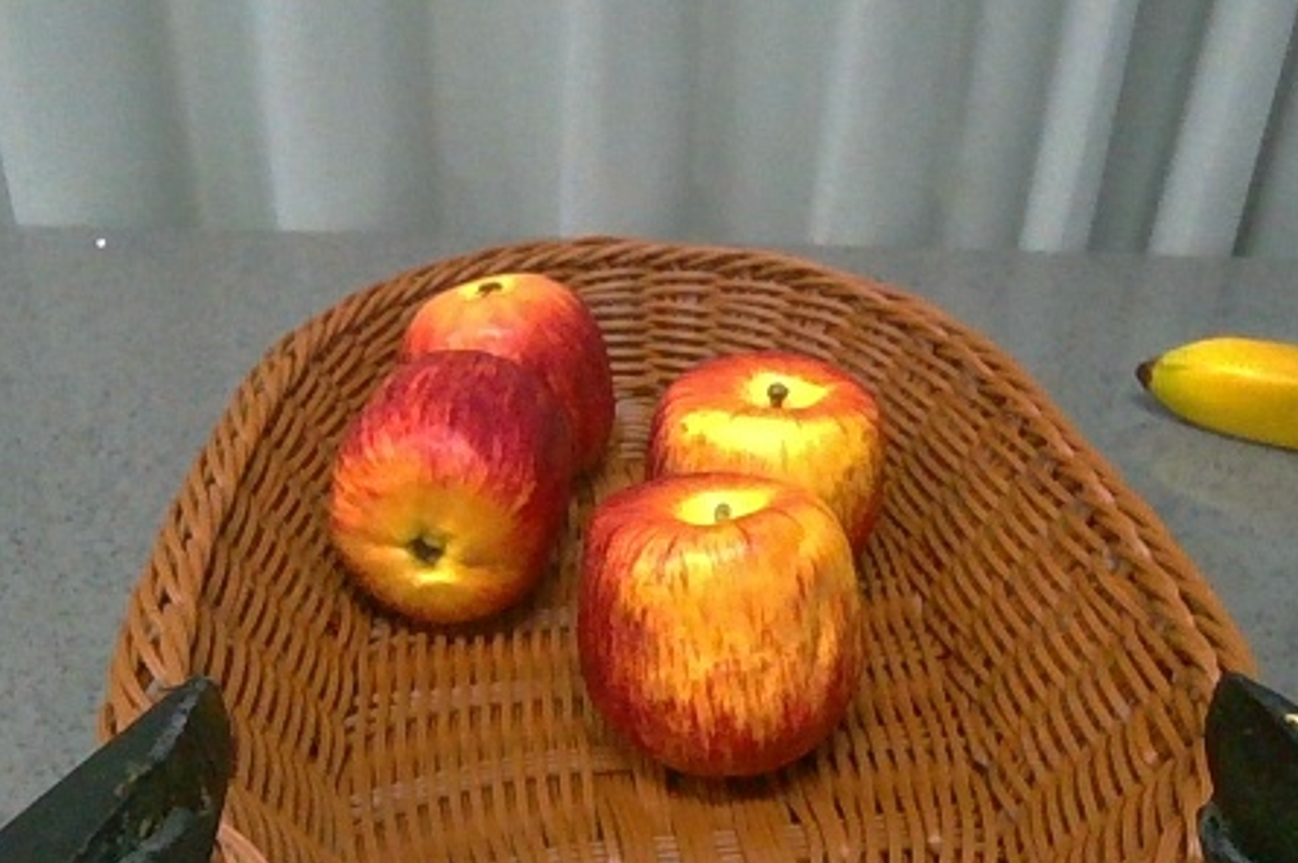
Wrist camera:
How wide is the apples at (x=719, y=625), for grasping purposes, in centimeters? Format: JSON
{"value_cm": 6.5}
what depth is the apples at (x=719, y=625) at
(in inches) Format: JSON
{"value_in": 10.0}
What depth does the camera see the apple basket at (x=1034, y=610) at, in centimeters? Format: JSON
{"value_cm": 29.8}
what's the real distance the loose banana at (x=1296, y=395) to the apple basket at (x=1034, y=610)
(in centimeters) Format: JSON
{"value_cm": 22.2}
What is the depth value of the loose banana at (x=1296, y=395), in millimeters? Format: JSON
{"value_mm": 442}
